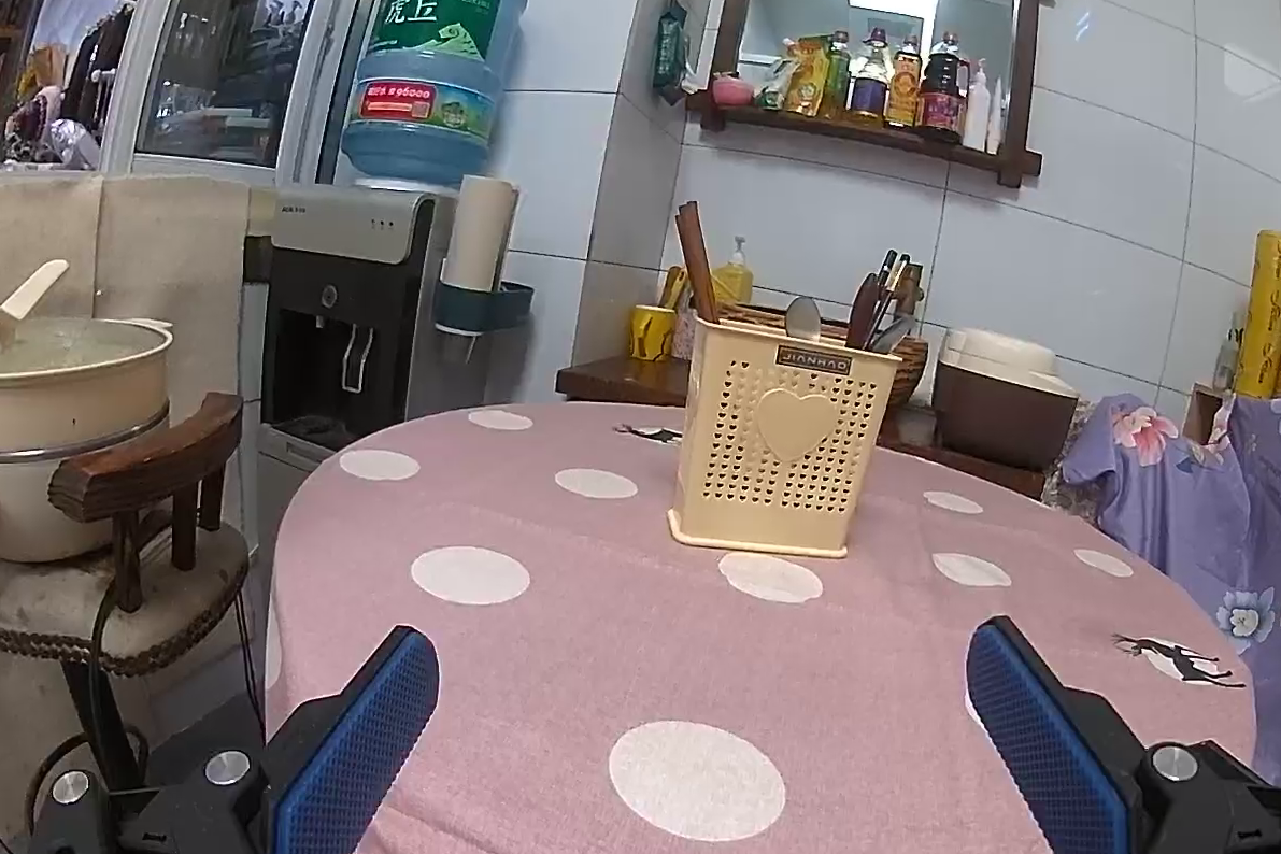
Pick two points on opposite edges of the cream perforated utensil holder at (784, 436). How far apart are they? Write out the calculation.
Actual size ~ 13.5 cm
Opposite edges: (684, 429), (869, 455)
Size in the image = sqrt((869 - 684)**2 + (455 - 429)**2) = 187 px
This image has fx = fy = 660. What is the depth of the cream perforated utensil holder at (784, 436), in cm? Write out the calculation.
Depth = focal length * actual size / size in the image = 660 * 13.5 / 187 = 47.6 cm
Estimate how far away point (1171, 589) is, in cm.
50.6
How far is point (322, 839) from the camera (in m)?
0.06
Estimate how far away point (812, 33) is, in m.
1.27
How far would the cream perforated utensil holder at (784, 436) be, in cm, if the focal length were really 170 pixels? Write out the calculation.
Depth = focal length * actual size / size in the image = 170 * 13.5 / 187 = 12.3 cm
